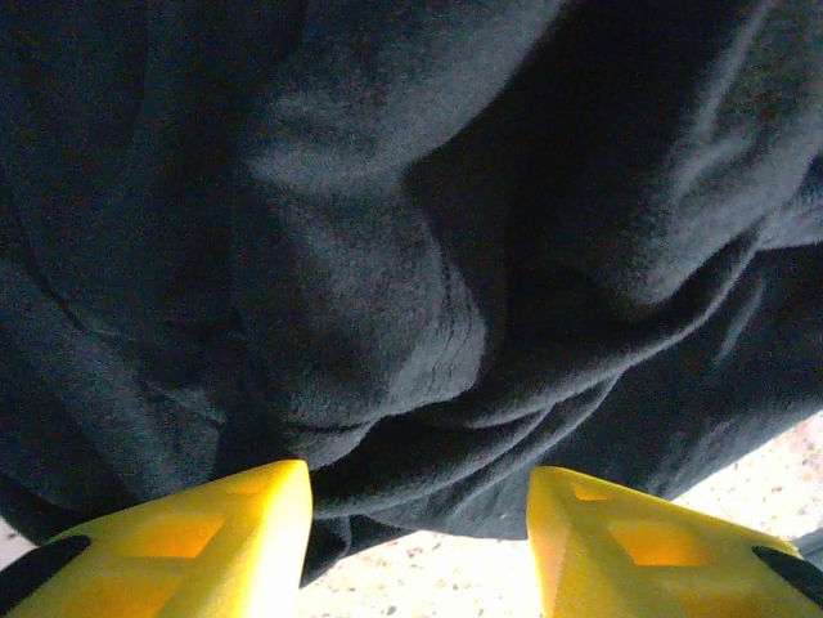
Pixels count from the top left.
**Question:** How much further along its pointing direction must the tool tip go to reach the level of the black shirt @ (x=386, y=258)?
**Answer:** 17 millimetres

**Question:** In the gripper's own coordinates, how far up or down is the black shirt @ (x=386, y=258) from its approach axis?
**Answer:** 40 millimetres up

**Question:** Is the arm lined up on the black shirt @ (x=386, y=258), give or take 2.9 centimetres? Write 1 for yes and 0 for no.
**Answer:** 0

